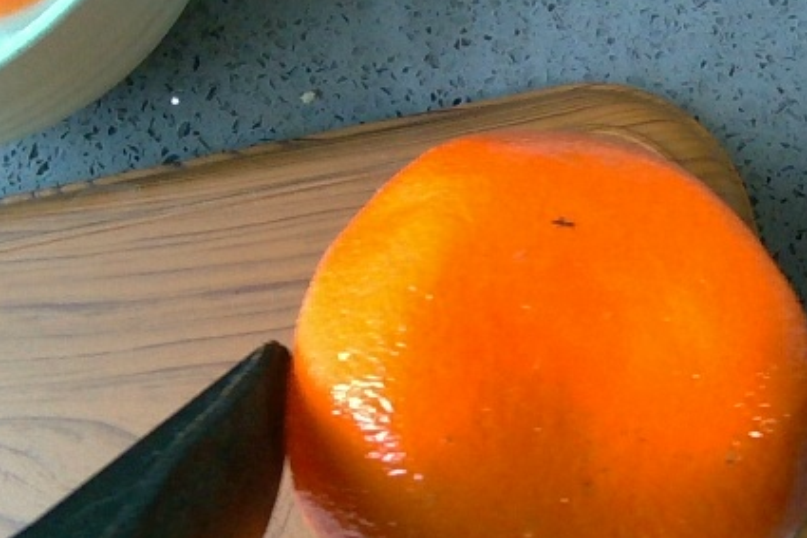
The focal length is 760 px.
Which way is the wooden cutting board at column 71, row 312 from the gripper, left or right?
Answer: Left
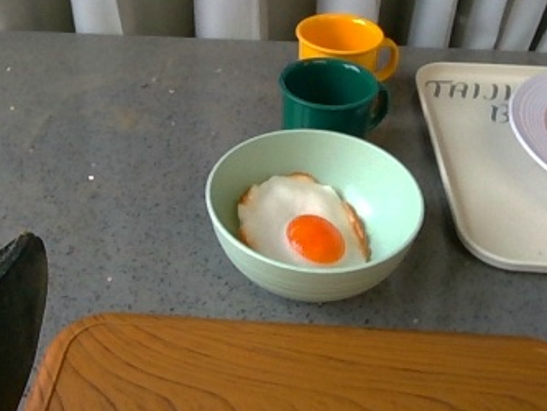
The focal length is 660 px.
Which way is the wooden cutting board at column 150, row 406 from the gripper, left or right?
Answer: Left
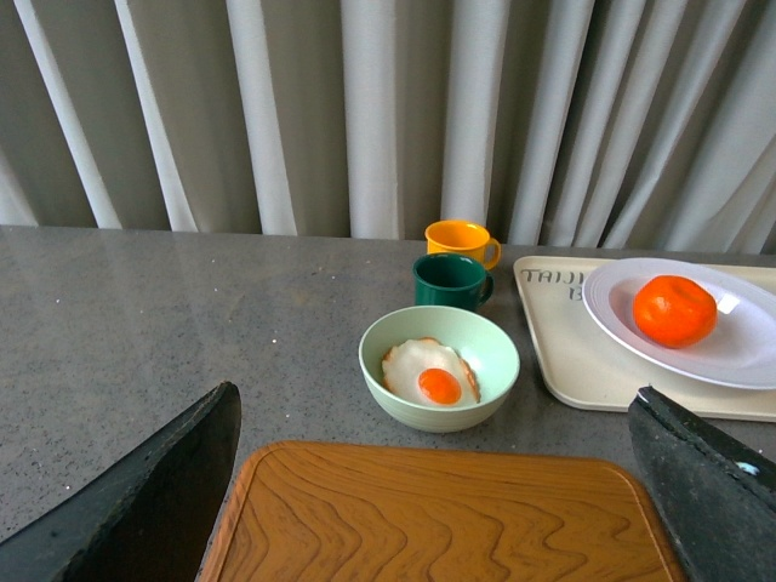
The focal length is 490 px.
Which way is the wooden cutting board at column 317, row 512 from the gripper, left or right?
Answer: Left
